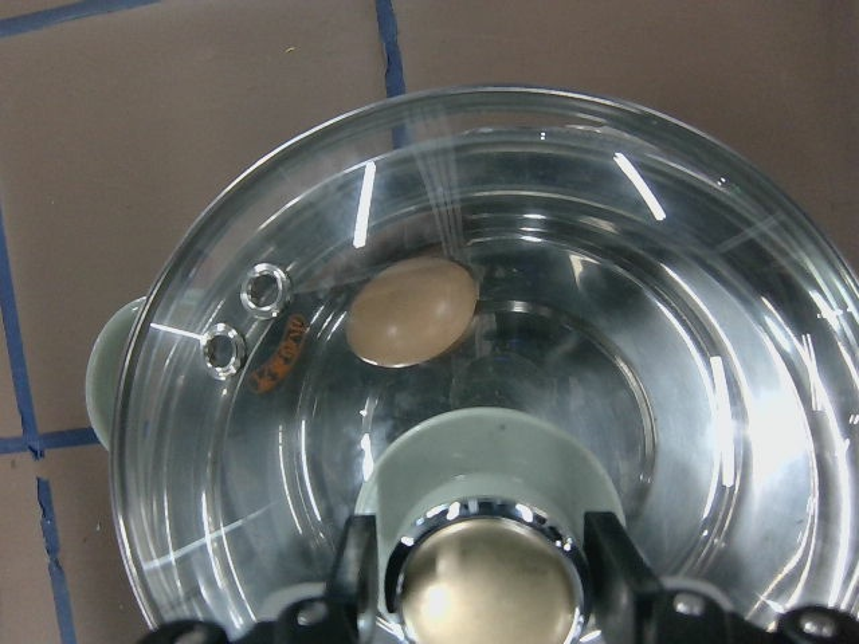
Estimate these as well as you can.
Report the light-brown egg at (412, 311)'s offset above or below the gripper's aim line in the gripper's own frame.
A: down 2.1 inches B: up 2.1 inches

B

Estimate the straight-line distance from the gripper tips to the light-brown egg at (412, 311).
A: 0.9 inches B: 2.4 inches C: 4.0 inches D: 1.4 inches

C

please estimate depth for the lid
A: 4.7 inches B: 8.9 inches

B

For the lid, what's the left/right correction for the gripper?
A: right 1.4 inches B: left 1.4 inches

A

